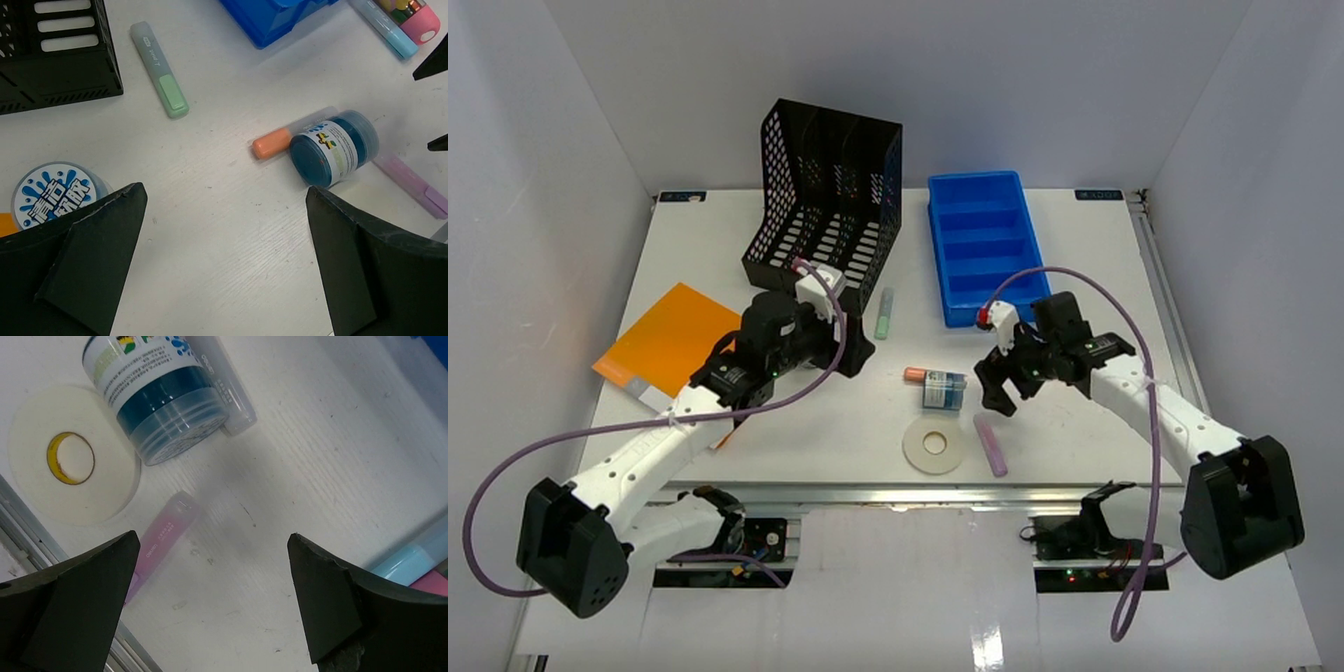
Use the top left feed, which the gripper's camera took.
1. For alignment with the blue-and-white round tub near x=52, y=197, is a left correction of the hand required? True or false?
True
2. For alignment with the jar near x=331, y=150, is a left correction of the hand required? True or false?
False
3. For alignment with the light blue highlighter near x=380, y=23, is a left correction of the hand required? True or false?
False
